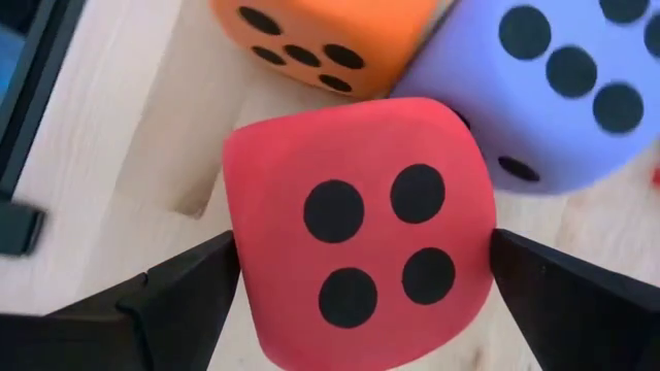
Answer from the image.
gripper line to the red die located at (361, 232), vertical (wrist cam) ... 0.01 m up
